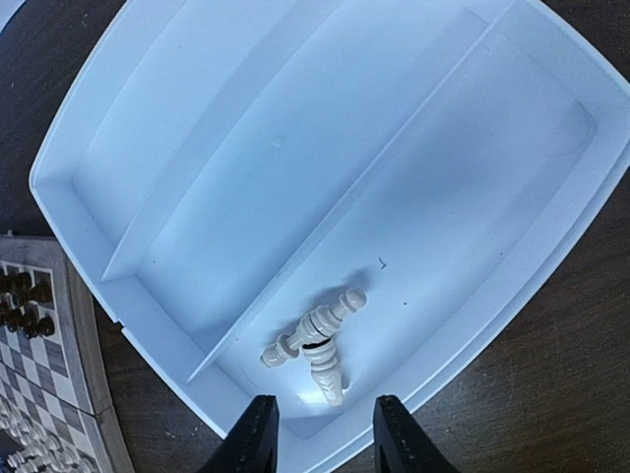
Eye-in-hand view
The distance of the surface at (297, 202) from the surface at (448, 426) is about 16 cm.
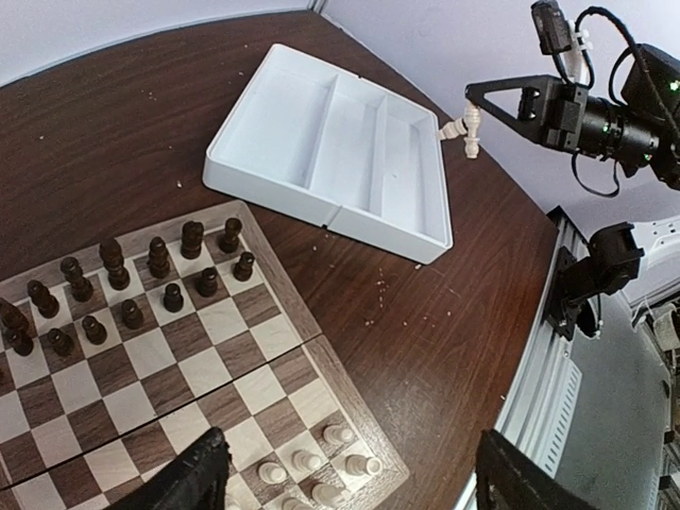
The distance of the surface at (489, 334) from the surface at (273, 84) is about 44 cm.
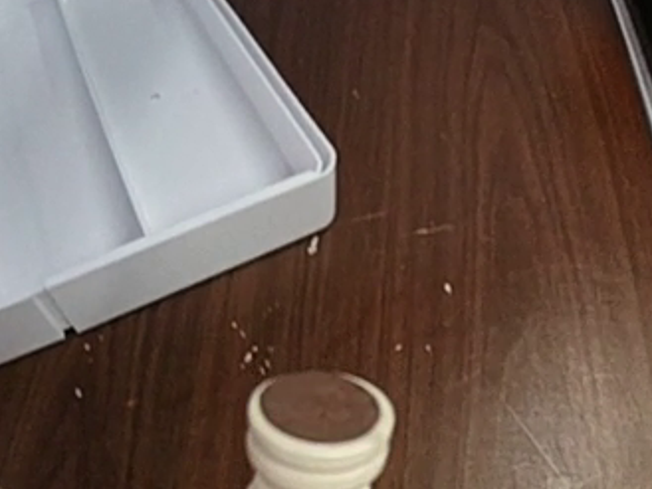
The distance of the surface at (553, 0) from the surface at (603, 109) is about 10 cm.
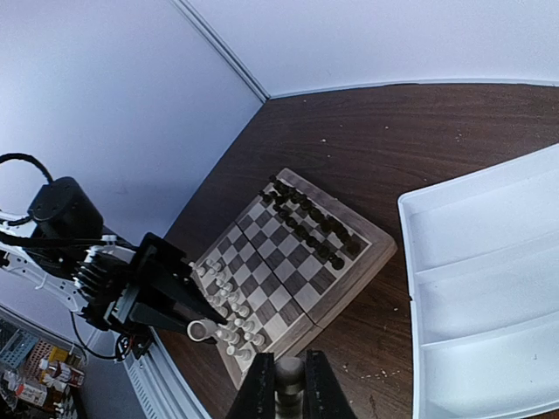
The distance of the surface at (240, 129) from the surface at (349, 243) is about 68 cm.
